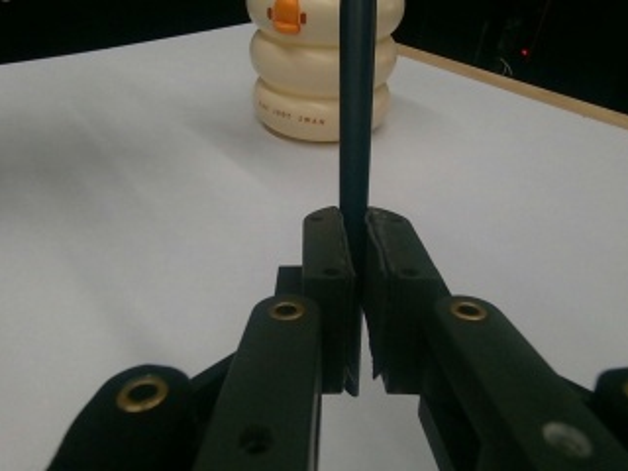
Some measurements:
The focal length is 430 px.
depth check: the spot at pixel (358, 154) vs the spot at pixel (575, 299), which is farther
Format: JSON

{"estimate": "spot at pixel (575, 299)"}

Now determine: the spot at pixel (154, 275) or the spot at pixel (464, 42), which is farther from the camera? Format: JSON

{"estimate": "spot at pixel (464, 42)"}

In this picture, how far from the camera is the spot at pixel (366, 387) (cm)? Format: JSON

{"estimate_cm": 15.5}

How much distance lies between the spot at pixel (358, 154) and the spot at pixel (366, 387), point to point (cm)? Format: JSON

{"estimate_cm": 10.2}

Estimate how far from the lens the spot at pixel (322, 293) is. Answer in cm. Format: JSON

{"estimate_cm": 7.7}

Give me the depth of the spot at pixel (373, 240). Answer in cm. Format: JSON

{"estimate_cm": 8.8}

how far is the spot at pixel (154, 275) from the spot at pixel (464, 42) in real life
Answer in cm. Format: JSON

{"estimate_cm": 165.8}

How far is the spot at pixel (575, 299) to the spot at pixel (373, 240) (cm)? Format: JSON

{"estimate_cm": 15.2}

